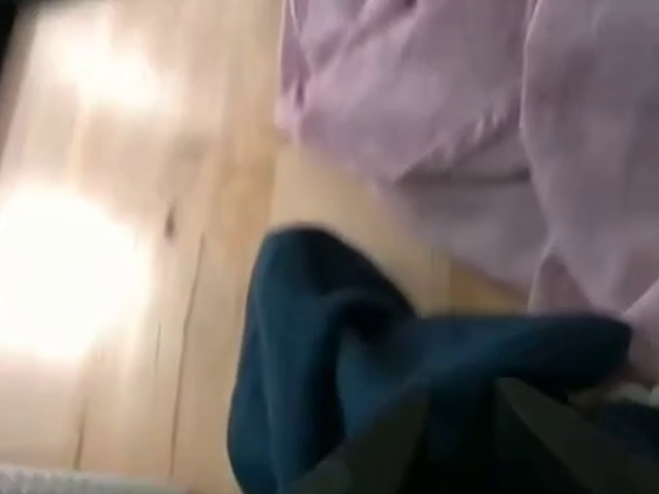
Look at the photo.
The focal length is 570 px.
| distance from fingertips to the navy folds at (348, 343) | 6 centimetres. |
